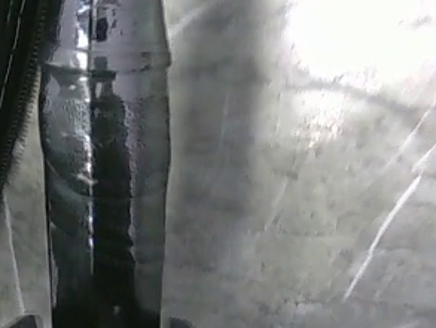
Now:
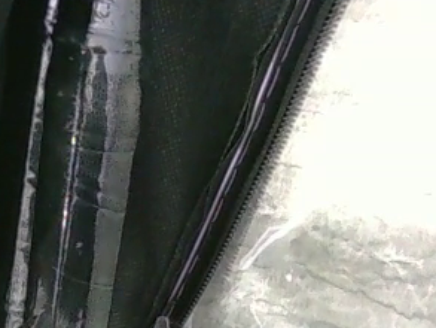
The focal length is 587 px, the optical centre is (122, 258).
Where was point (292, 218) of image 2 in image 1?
hidden
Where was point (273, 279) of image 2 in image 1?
hidden
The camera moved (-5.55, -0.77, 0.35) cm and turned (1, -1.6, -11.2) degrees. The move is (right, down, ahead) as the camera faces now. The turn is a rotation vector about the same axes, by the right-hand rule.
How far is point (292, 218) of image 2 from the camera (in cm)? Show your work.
Match in image 1: hidden, so can't triangulate
Depth by eye ≈ 16.8 cm
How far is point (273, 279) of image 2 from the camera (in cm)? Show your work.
Match in image 1: hidden, so can't triangulate
Depth by eye ≈ 17.7 cm
